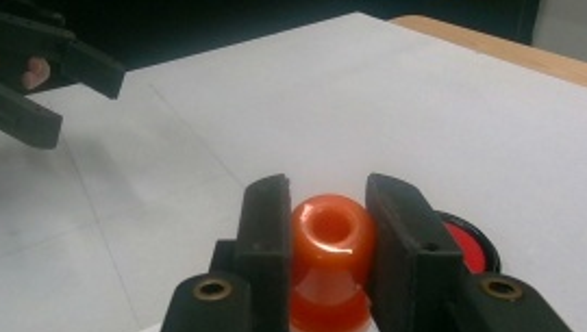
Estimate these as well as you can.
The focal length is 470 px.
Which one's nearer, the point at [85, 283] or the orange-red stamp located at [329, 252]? the orange-red stamp located at [329, 252]
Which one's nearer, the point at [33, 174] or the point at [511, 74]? the point at [33, 174]
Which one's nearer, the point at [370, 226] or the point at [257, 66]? the point at [370, 226]
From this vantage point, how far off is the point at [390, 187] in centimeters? 9.8 centimetres
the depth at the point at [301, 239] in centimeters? 9.2 centimetres
